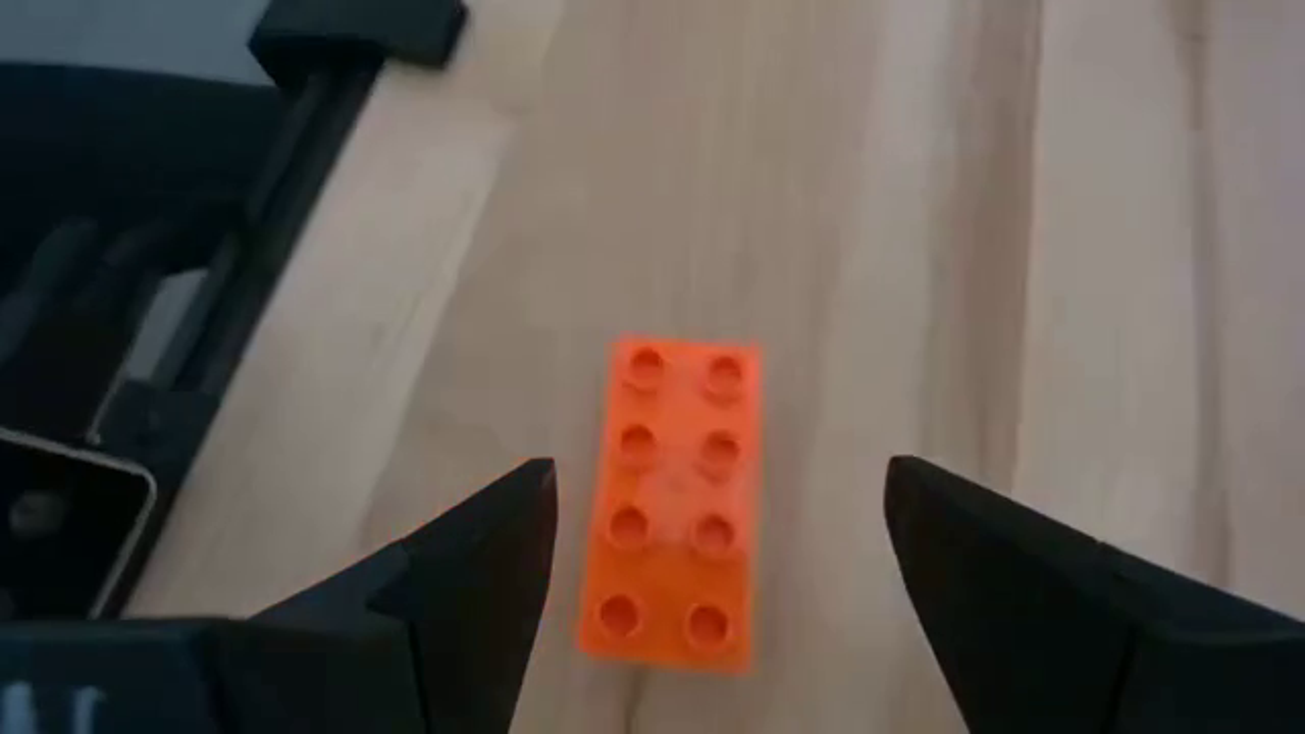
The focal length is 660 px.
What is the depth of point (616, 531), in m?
0.127
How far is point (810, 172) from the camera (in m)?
0.176
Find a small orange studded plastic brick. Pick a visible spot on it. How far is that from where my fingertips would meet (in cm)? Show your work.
Where the fingertips would meet: at (720, 484), depth ~ 10.9 cm
Small orange studded plastic brick: at (677, 502), depth ~ 12.8 cm
Forward = object depth - fingertip depth = 12.8 - 10.9 = 1.9 cm
Right of the fingertips ~ -0.6 cm
Down from the fingertips ~ 0.7 cm
Distance = sqrt(forward**2 + right**2 + down**2) = sqrt(1.9**2 + (-0.6)**2 + 0.7**2) = 2.1 cm
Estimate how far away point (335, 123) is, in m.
0.186
